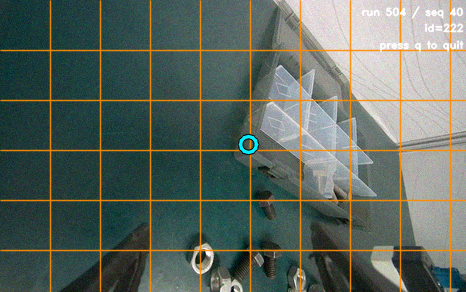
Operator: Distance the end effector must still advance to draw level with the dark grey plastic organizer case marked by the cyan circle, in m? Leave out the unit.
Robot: 0.109
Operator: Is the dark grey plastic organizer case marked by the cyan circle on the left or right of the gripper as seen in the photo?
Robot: right
